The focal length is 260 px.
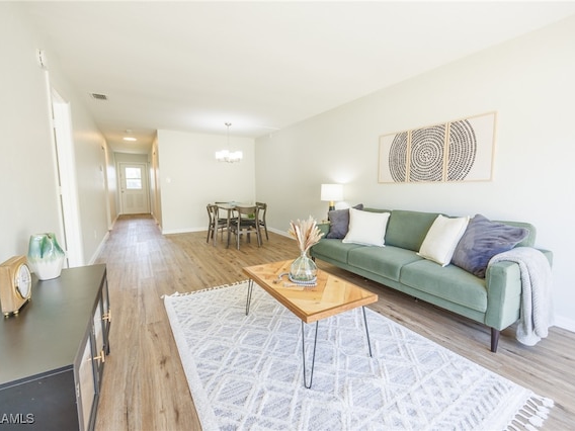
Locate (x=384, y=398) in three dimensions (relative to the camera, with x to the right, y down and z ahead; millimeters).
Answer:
(530, 1001, 1442)

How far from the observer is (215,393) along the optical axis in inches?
58.2

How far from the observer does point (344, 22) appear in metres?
2.09

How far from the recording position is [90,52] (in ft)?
8.36

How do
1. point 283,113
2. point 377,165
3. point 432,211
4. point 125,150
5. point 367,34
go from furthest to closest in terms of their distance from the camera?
point 125,150
point 283,113
point 377,165
point 432,211
point 367,34

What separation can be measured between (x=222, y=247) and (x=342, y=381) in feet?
12.1

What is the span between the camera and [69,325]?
1072 millimetres

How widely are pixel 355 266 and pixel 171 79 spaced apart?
10.2 ft

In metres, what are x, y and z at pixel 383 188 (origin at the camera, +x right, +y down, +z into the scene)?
(1.31, -0.37, 3.59)

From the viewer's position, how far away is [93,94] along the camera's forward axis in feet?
12.1

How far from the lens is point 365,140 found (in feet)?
12.4

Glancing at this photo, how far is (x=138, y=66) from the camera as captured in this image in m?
2.83

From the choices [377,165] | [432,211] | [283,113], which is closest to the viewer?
[432,211]

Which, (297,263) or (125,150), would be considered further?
(125,150)

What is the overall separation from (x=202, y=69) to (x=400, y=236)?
2897 millimetres

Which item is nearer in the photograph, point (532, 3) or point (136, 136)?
point (532, 3)

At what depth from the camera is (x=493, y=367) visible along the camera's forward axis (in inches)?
66.7

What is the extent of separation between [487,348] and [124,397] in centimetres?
238

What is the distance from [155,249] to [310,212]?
2.93 m

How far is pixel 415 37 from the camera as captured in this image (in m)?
2.30

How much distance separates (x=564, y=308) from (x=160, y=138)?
691 centimetres

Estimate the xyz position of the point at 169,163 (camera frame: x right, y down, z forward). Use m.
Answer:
(-2.73, -1.21, 6.13)

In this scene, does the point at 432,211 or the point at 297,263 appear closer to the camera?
the point at 297,263
